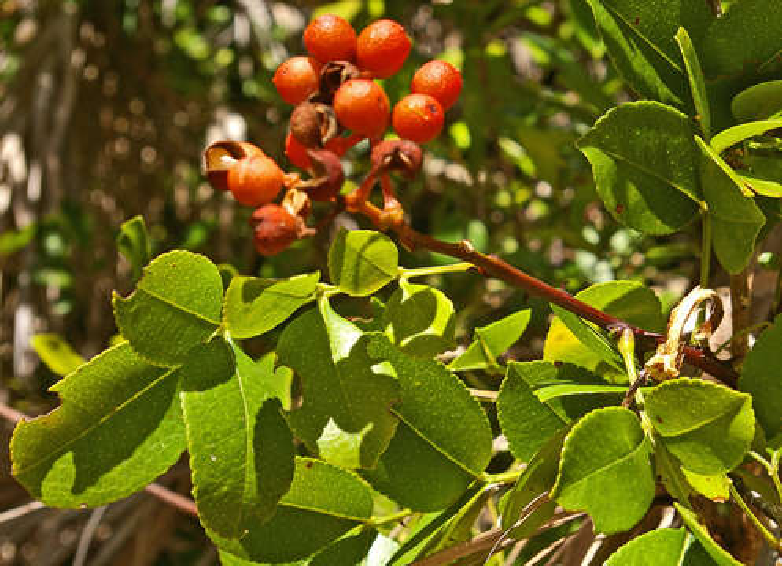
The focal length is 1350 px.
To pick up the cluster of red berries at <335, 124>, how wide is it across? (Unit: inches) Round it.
1 in
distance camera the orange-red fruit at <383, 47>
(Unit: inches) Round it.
7 in
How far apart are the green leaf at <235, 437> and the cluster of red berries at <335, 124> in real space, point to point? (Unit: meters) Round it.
0.04 m
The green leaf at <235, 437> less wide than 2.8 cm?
yes
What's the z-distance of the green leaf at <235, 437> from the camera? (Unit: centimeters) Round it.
17 cm
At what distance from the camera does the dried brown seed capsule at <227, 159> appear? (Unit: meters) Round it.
0.17 m
